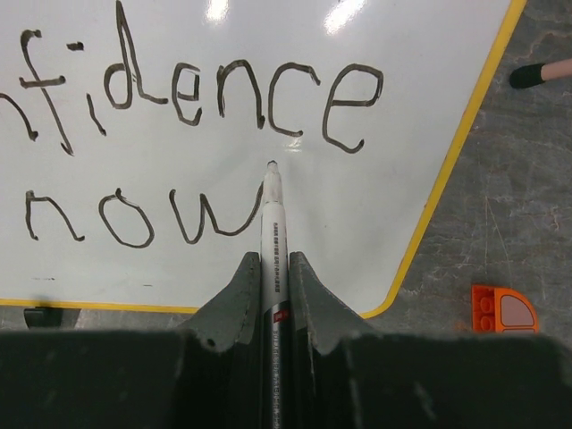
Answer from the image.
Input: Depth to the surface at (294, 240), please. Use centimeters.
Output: The surface at (294, 240) sits about 24.1 cm away.
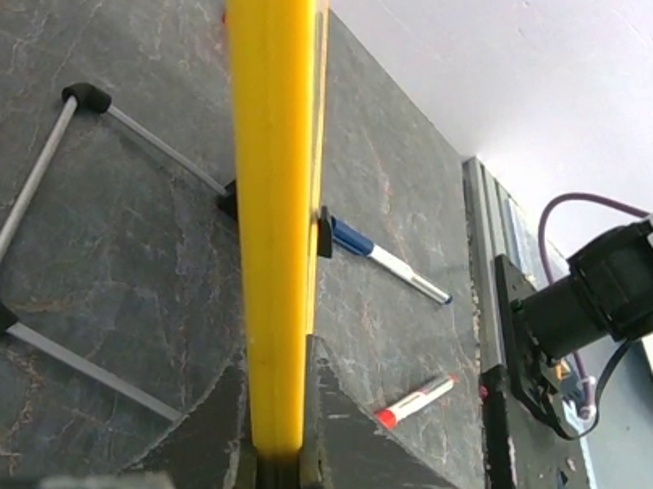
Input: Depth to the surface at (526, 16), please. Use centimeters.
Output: The surface at (526, 16) sits about 79.1 cm away.
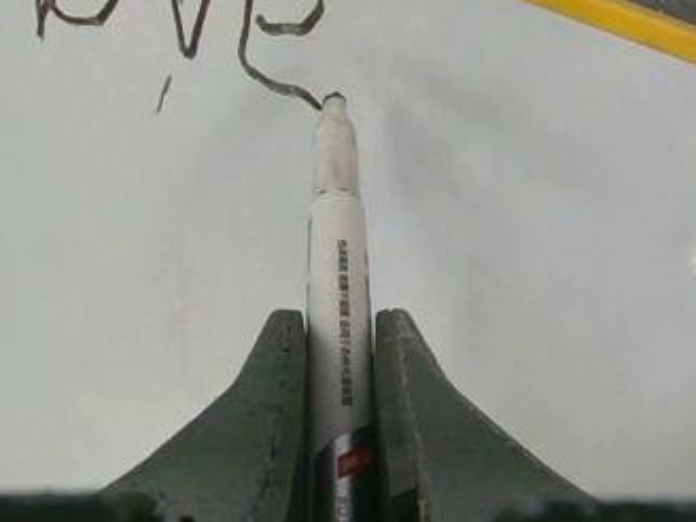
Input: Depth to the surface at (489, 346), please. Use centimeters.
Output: The surface at (489, 346) sits about 22.8 cm away.
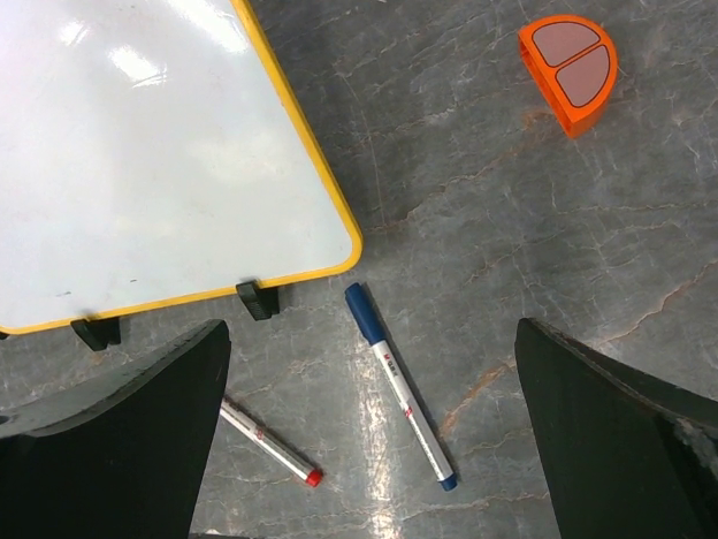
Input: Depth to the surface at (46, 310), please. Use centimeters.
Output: The surface at (46, 310) sits about 39.8 cm away.
